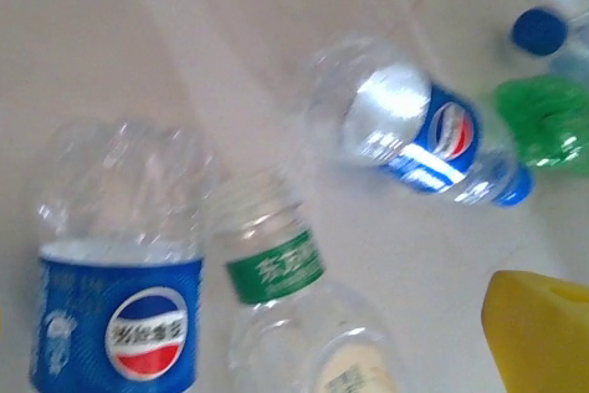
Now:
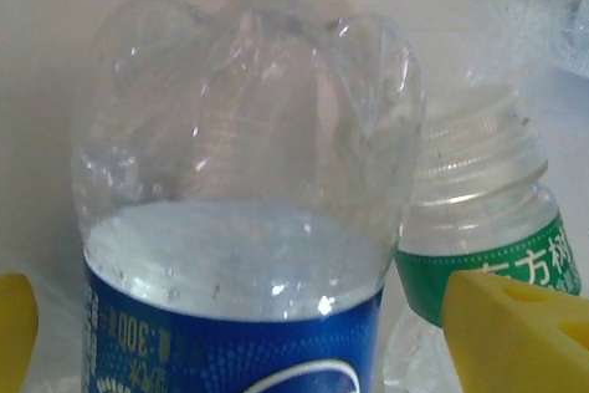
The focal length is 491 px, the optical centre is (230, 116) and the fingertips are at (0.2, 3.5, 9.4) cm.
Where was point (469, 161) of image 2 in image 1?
[253, 201]
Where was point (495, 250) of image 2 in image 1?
[270, 250]
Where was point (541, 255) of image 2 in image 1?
[296, 251]
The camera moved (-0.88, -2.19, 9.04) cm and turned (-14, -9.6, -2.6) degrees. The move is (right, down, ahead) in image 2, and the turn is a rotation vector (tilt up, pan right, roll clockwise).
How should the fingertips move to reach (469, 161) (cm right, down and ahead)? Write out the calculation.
Match in image 1: (253, 201)
Lens distortion: small
Corrected for the turn = (253, 201) rotated by (14, 9.6, 2.6) degrees = (335, 83)
Disparity in x = 335 − 469 = -134 px
Pixels from centre = 335 − 230 = 105 px
Depth = (focal length × move right − pixels from centre × move ahead) / disparity = (491 × (-0.88) − 105 × 9.04) / (-134) = (-432.08 − 949.2) / (-134) = -1381.28 / (-134) = 10.3 cm
Right of the camera = (x − centre x) × depth / focal length = (469 − 230) × 10.3 / 491 = 5.0 cm
Down from the camera = (y − centre y) × depth / focal length = (161 − 116) × 10.3 / 491 = 0.9 cm
From the fingertips = (right, down, depth) − fingertips = (5.0, 0.9, 10.3) − (0.2, 3.5, 9.4) = (4.8, -2.6, 0.9) cm
Is that point where the fingertips would close? no
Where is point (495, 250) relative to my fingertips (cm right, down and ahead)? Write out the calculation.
Match in image 1: (270, 250)
Lens distortion: small
Corrected for the turn = (270, 250) rotated by (14, 9.6, 2.6) degrees = (349, 132)
Disparity in x = 349 − 495 = -146 px
Pixels from centre = 349 − 230 = 119 px
Depth = (focal length × move right − pixels from centre × move ahead) / disparity = (491 × (-0.88) − 119 × 9.04) / (-146) = (-432.08 − 1075.76) / (-146) = -1507.84 / (-146) = 10.3 cm
Right of the camera = (x − centre x) × depth / focal length = (495 − 230) × 10.3 / 491 = 5.6 cm
Down from the camera = (y − centre y) × depth / focal length = (250 − 116) × 10.3 / 491 = 2.8 cm
From the fingertips = (right, down, depth) − fingertips = (5.6, 2.8, 10.3) − (0.2, 3.5, 9.4) = (5.4, -0.7, 0.9) cm
Is that point where the fingertips would close? no
